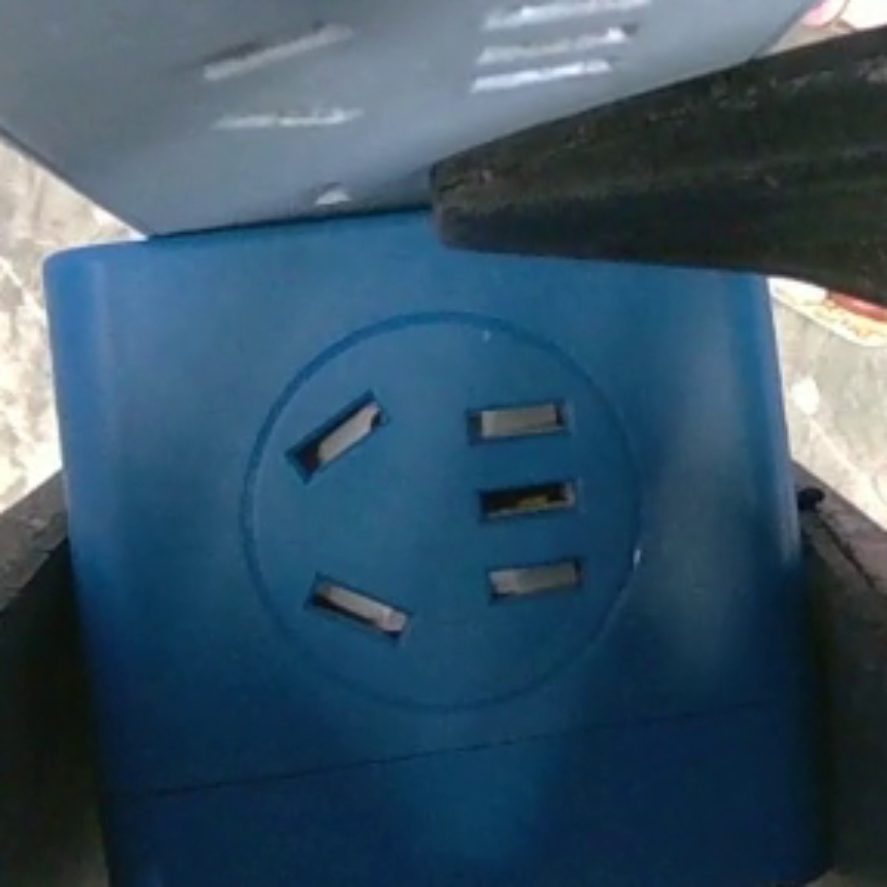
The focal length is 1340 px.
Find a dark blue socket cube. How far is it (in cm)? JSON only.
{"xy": [434, 594], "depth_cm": 10.4}
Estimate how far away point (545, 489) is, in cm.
10.7
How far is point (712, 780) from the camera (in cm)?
10.7
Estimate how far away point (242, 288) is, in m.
0.104
